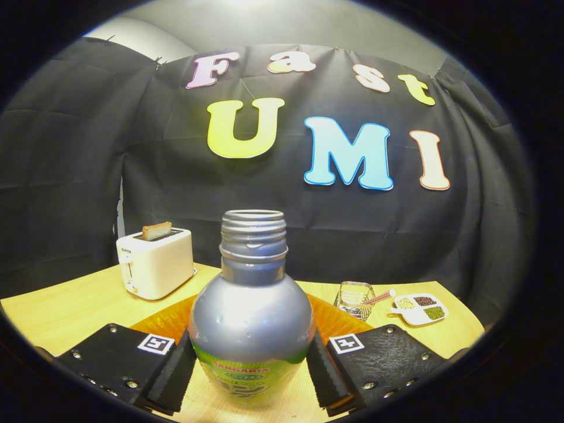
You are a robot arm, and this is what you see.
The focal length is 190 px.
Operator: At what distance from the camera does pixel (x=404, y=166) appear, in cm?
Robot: 60
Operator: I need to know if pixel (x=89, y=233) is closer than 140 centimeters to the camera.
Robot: yep
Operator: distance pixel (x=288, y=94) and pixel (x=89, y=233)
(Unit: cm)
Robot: 118
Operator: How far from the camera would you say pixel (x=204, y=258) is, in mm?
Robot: 697
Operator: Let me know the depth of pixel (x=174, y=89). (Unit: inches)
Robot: 28
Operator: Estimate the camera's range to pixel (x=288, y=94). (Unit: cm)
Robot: 64
